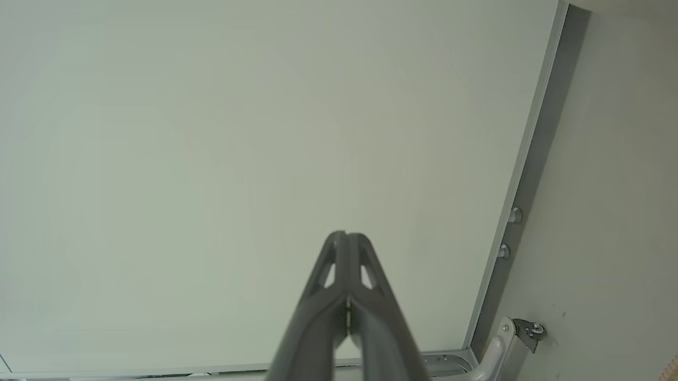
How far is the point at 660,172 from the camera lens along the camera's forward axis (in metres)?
0.484

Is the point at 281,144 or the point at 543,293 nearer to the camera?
the point at 281,144

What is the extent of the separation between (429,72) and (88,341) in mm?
935

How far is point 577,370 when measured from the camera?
0.619 metres

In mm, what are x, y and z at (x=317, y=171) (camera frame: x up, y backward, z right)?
(34, -671, -40)

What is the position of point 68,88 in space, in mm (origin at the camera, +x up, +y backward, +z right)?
(165, -564, -436)

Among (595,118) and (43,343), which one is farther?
(43,343)

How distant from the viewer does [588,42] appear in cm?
61.7

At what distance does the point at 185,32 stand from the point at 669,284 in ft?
2.586

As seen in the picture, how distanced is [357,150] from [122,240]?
1.614 feet

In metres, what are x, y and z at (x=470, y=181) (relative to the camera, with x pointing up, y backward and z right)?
(0.016, -0.709, 0.262)

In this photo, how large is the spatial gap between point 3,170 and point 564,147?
1023mm

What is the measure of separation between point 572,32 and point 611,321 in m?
0.503

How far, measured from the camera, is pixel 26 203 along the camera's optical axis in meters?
0.629

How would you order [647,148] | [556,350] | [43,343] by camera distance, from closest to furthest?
[647,148] < [556,350] < [43,343]

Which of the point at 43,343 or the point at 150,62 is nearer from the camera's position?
the point at 150,62

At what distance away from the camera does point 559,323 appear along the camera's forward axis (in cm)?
67.0

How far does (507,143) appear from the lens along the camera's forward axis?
682 mm

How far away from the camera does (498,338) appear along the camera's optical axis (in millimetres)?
741

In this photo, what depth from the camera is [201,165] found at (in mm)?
641

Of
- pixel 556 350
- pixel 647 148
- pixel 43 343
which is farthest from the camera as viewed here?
pixel 43 343

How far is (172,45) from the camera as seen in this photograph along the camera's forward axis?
0.559 meters

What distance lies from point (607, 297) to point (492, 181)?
10.96 inches
